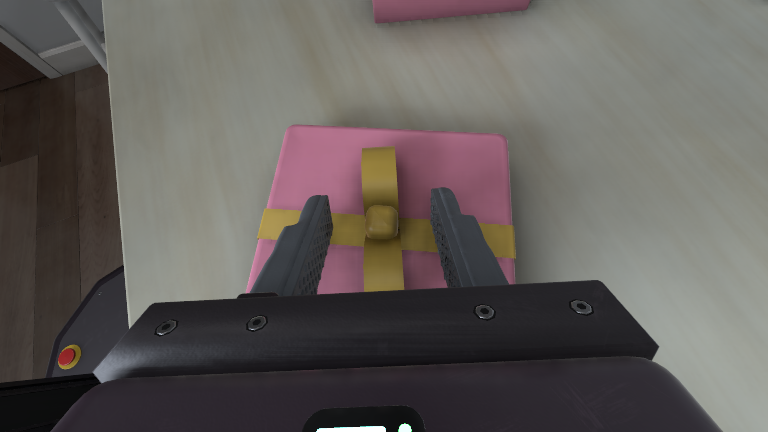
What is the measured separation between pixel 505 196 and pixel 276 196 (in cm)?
13.1

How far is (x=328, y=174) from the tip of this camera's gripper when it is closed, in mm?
46

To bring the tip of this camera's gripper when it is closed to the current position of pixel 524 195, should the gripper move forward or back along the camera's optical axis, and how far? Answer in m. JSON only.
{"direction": "forward", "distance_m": 0.045}

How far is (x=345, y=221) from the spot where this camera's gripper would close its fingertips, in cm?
2.5

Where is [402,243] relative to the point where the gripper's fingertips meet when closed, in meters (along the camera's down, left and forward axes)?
(0.019, -0.012, 0.006)

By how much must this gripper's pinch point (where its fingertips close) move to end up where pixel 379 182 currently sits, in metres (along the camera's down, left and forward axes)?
(-0.013, 0.001, -0.001)

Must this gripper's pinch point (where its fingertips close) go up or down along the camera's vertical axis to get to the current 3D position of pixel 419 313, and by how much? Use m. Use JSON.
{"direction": "down", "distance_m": 0.025}

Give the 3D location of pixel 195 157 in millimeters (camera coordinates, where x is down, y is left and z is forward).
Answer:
(-43, 139, 234)

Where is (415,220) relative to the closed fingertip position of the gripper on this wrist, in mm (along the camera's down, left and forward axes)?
(6, -19, 11)

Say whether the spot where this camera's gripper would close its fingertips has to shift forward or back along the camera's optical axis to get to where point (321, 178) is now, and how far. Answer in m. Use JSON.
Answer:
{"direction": "forward", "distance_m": 0.025}

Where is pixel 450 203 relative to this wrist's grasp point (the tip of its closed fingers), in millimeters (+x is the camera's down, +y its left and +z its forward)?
(-2, -31, -23)

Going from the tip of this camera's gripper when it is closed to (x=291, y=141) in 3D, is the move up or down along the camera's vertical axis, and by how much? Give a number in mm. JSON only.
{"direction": "up", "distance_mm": 43}

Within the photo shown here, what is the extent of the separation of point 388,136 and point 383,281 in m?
0.095

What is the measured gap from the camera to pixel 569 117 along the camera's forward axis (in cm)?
22.9

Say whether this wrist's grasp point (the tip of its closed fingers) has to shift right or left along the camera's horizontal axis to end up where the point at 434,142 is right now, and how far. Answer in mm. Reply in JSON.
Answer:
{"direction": "right", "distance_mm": 33}

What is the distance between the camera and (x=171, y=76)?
0.871 feet

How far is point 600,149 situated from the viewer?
0.218m

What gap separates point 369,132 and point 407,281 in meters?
0.095

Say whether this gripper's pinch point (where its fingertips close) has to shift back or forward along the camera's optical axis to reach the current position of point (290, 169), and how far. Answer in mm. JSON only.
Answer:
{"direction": "forward", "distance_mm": 28}

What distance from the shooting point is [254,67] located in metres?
0.264
